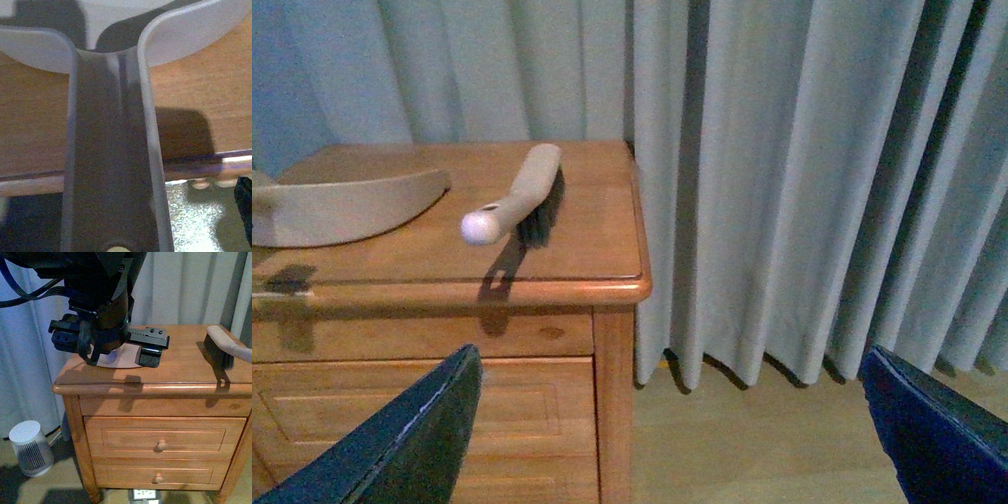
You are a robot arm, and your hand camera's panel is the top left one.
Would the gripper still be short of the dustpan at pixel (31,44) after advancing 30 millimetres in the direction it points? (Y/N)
Y
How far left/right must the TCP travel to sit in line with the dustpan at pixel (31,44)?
For the dustpan at pixel (31,44): 0.036 metres left.
